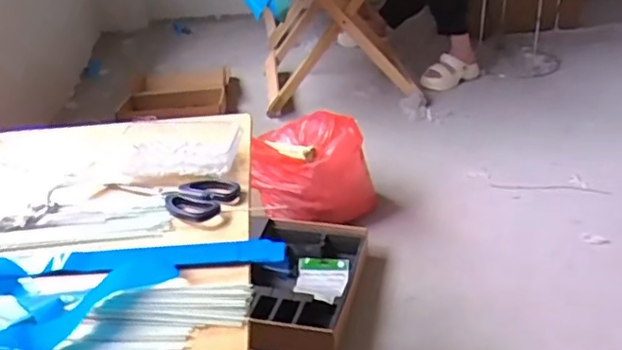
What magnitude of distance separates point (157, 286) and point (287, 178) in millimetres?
830

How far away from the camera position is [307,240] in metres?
1.494

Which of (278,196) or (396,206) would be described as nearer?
(278,196)

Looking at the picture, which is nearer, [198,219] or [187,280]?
[187,280]

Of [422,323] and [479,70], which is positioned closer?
[422,323]

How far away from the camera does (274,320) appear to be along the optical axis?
123.4cm

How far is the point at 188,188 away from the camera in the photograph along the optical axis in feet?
2.739

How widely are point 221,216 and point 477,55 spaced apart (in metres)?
1.792

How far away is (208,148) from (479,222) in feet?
3.051

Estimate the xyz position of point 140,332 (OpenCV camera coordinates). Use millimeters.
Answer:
(-174, 161, 628)

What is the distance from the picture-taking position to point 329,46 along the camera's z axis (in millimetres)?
2504

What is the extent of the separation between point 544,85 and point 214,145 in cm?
156.3

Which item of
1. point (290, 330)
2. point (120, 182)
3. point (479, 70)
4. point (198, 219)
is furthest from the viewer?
point (479, 70)

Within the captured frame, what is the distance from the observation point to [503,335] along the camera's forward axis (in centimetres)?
129.5

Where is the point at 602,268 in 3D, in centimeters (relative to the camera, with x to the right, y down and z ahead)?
(67.6, 21.6, 142.5)

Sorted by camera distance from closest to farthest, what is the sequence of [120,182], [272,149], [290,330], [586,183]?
[120,182], [290,330], [272,149], [586,183]

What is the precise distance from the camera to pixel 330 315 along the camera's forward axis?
4.313ft

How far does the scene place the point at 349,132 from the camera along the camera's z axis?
4.880 feet

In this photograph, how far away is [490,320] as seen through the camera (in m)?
1.355

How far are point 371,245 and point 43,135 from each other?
0.813 meters

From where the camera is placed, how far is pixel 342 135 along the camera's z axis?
1.475 metres

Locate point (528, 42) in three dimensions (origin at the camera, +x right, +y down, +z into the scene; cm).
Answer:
(88.6, -54.0, 249.8)

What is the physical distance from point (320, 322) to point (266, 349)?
0.454 feet
